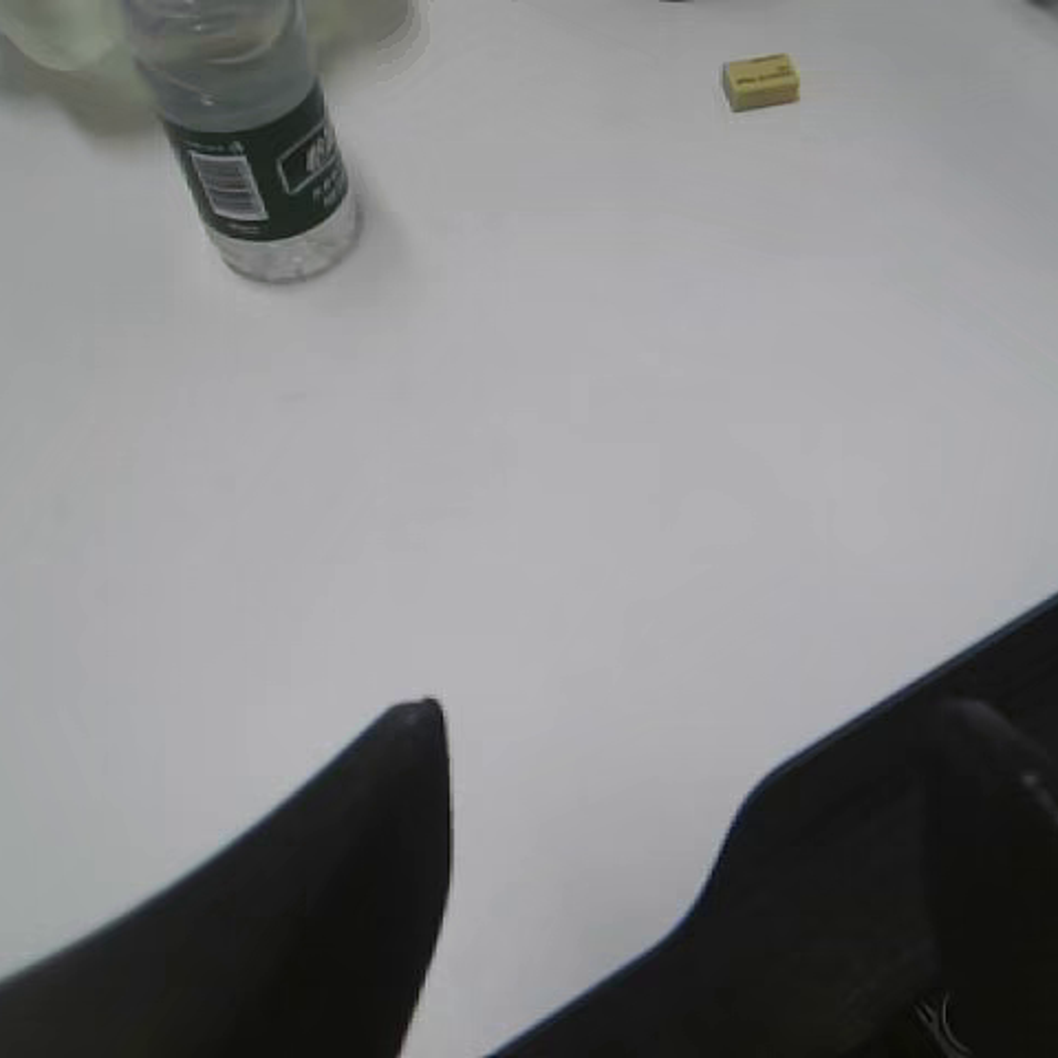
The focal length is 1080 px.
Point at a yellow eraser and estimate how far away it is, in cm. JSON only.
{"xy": [754, 82], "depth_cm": 49.4}
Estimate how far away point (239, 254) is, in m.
0.418
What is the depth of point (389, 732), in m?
0.107
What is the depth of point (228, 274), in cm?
43.5
